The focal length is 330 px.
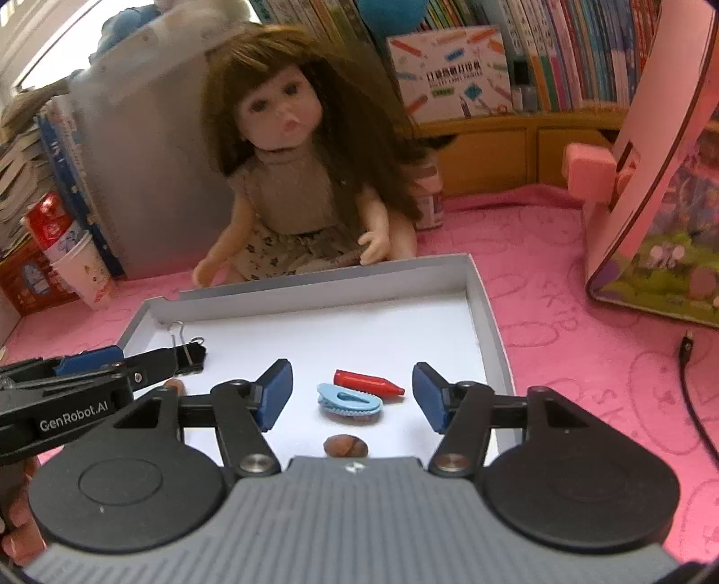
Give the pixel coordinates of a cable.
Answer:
[685,353]

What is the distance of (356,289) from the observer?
0.252 metres

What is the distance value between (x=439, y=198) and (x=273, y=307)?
18.2 centimetres

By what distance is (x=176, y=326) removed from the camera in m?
0.292

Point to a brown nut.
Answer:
[345,446]

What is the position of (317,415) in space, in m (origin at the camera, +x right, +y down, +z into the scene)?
(-0.024, 0.080, 0.196)

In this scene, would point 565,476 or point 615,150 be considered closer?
point 565,476

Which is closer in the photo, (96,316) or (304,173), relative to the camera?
(304,173)

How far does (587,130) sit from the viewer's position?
0.903 ft

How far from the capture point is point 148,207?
369 millimetres

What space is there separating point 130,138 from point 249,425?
419 mm

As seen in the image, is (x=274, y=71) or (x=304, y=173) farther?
(x=304, y=173)

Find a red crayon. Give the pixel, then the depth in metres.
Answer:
[366, 383], 0.194 metres

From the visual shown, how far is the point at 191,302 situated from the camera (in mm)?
279

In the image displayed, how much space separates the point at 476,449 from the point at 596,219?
239 millimetres

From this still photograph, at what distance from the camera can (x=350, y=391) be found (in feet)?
0.628

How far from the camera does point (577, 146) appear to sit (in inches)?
7.74

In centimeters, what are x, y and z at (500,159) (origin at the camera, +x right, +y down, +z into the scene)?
(15.3, -13.5, 31.4)

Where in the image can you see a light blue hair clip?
(348, 402)

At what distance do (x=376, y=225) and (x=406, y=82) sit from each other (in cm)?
15.9

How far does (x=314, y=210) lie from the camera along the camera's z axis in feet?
0.919
